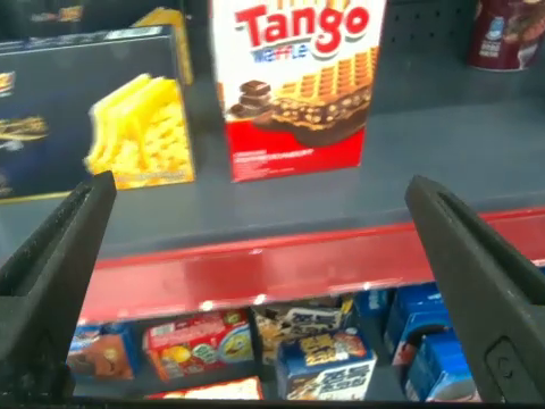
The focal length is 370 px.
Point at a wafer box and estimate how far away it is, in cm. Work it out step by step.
Location: (299, 84)
Opposite edges: (218, 90), (372, 90)
Size in the image = 372 - 218 = 154 px
Actual size ~ 10.2 cm
Distance = focal length * actual size / size in the image = 370 * 10.2 / 154 = 24.5 cm
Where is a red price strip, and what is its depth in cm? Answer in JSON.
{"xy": [242, 273], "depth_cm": 23.5}
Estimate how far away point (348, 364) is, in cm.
43.8
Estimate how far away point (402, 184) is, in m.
0.265
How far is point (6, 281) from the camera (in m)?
0.078
